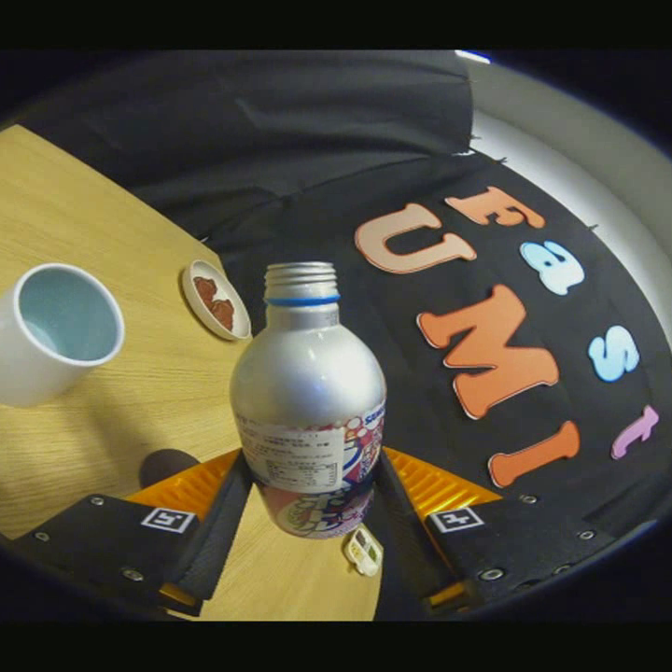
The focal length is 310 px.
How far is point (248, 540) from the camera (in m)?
0.34
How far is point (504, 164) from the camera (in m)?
0.78
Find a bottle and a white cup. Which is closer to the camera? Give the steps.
Bottle: pixel (308, 379), depth ≈ 10.2 cm
White cup: pixel (47, 334), depth ≈ 18.4 cm
Depths: 10.2 < 18.4
Answer: bottle
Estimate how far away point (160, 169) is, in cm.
57.6
